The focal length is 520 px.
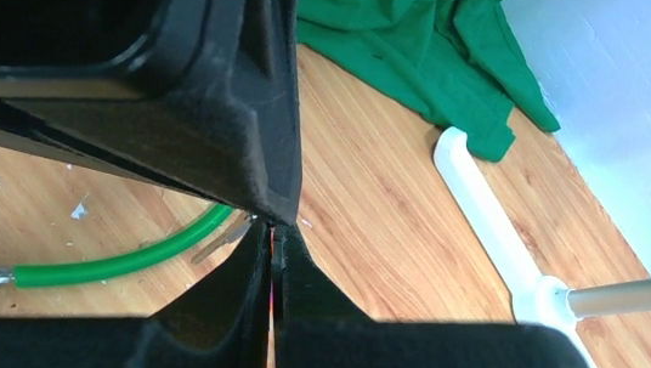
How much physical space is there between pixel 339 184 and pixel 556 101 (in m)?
0.34

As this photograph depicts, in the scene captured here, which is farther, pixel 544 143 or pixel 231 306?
pixel 544 143

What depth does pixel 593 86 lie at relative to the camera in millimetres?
589

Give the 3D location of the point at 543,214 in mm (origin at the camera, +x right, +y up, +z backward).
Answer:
(229, -31, -563)

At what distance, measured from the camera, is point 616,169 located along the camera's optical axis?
623 millimetres

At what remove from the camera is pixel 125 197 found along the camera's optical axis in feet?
1.06

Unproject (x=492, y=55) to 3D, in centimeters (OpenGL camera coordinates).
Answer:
(17.9, 13.9, -56.8)

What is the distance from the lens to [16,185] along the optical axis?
0.29 metres

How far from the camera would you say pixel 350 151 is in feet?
1.44

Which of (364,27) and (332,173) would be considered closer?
(332,173)

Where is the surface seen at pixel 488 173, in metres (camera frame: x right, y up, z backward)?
(0.163, 0.011, -0.532)

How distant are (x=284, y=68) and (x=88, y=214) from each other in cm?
25.2

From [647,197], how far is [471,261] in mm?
281

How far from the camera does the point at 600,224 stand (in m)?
0.62

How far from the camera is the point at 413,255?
0.44 m

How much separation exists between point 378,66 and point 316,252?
187mm

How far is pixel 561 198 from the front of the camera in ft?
1.94

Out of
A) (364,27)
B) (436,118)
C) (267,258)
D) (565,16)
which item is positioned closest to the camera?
(267,258)

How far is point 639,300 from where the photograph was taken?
0.42 m

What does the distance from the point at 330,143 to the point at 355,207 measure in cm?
5.5

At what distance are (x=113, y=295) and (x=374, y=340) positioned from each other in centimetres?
30.2

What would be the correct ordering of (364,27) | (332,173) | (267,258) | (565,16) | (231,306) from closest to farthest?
(231,306)
(267,258)
(332,173)
(364,27)
(565,16)

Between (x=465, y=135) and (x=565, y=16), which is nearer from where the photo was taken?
(x=465, y=135)
